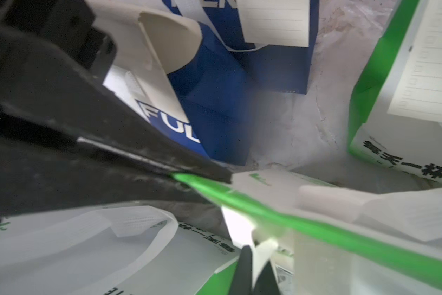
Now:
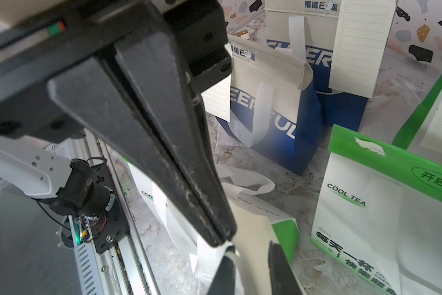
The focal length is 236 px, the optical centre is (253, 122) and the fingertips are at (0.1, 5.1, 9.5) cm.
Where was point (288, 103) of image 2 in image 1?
[160, 90]
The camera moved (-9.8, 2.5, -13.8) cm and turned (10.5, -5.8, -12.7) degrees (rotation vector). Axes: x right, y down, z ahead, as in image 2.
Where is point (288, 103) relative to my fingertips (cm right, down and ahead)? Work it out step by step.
In image 1: (160, 90)
Lens distortion: small
Without the rotation = (160, 90) rotated by (-10.5, 5.8, 12.7) degrees = (192, 117)
Disparity in x = 192 - 288 = -96 px
Pixels from centre = 192 - 253 = -61 px
Depth = (focal length * move right - pixels from centre * move ahead) / disparity = (236 * (-9.8) - (-61) * (-13.8)) / (-96) = (-2312.8 - 841.8) / (-96) = -3154.6 / (-96) = 32.9 cm
Right of the camera = (x - centre x) * depth / focal length = (288 - 253) * 32.9 / 236 = 4.9 cm
Down from the camera = (y - centre y) * depth / focal length = (103 - 122) * 32.9 / 236 = -2.6 cm
Offset = (right, down, depth) - fingertips = (4.9, -2.6, 32.9) - (0.1, 5.1, 9.5) = (4.8, -7.7, 23.4) cm
Between the fingers? no
